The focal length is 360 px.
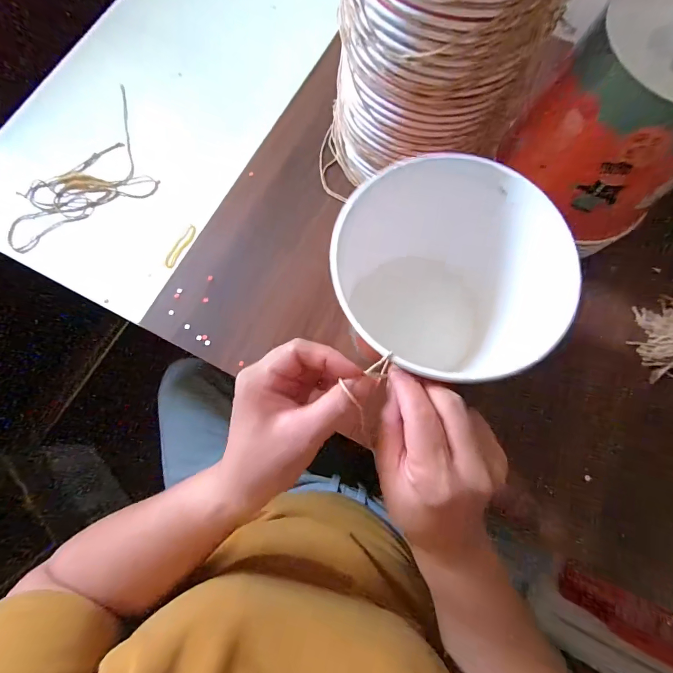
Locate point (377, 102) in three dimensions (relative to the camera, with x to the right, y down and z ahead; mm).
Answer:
(35, -204, 318)

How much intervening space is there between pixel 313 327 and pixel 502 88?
0.259 metres

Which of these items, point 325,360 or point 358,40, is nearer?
point 325,360

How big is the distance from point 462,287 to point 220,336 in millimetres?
244

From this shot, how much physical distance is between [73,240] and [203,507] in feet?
1.091

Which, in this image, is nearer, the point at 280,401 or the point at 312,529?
the point at 280,401

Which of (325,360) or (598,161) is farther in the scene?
(598,161)

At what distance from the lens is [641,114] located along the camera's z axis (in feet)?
0.864

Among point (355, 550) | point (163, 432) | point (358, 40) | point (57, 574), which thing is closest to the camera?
point (57, 574)

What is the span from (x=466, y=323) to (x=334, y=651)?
27.7cm

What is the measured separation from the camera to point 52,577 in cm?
25.3

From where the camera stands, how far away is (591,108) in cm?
27.7

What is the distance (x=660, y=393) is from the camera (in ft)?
1.191

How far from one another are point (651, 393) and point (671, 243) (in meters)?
0.157

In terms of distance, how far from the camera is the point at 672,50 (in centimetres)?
26.1

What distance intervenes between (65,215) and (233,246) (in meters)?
0.198

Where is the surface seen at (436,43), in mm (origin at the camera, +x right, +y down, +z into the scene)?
(68, -201, 252)

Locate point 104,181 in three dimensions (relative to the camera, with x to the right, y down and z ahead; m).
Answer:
(-0.269, -0.179, 0.412)

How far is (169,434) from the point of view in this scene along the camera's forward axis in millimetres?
591

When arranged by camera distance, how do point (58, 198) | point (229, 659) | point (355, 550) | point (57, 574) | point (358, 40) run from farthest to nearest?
1. point (58, 198)
2. point (355, 550)
3. point (358, 40)
4. point (57, 574)
5. point (229, 659)

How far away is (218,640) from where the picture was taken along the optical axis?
0.663 feet

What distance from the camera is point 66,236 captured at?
39.0 centimetres

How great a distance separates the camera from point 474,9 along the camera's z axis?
0.754 ft
